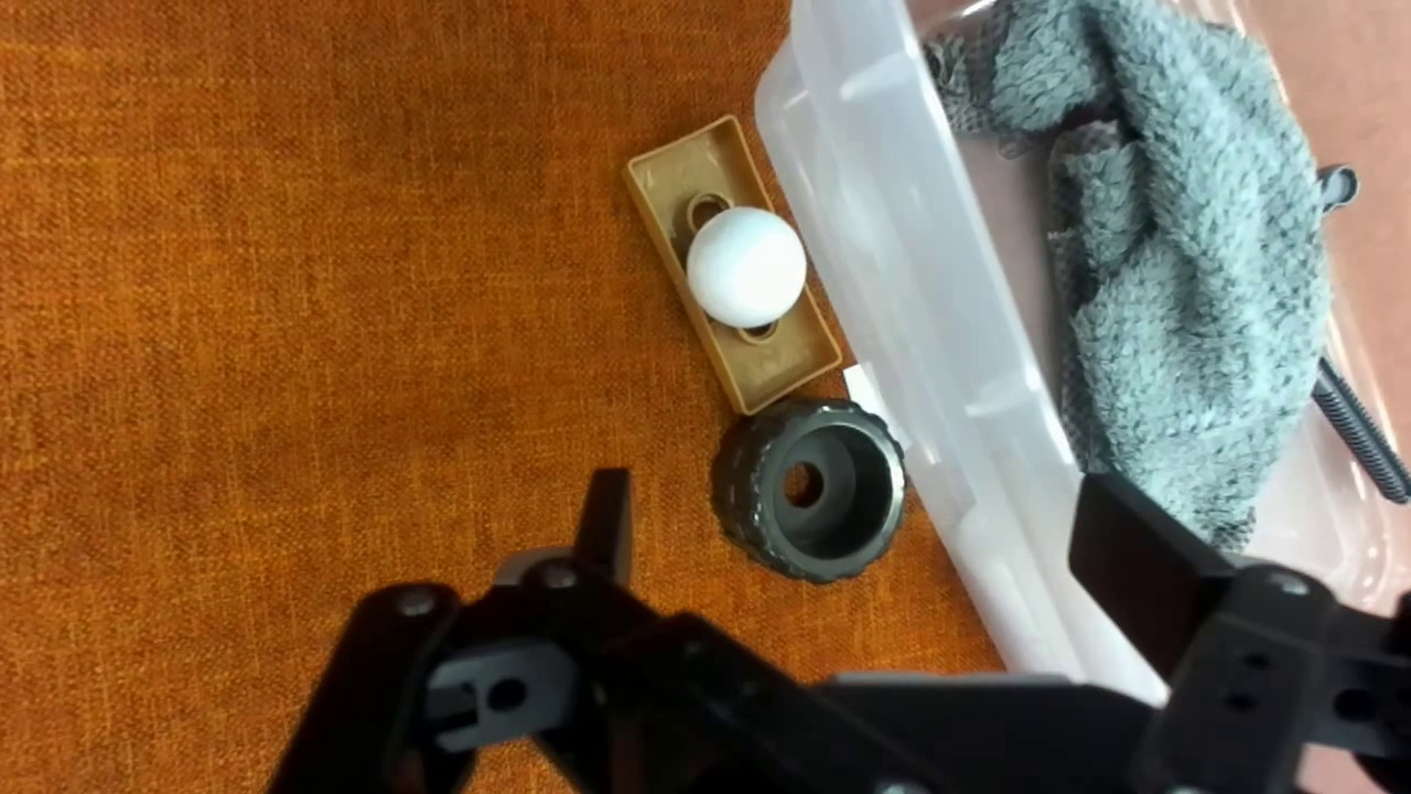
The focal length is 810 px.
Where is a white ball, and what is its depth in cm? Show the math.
Location: (746, 268)
Endpoints: (745, 207), (745, 328)
Apparent size = 328 - 207 = 121 px
Physical size ≈ 3.6 cm
Distance from the camera = focal length × physical size / apparent size = 810 × 3.6 / 121 = 24.1 cm
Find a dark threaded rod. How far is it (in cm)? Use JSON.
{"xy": [1335, 398], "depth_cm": 31.9}
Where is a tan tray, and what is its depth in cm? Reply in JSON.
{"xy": [692, 178], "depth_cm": 26.5}
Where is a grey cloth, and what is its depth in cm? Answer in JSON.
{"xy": [1119, 78], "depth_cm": 26.8}
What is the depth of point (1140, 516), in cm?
13.8
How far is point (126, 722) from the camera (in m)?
0.226
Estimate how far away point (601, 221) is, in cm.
26.1
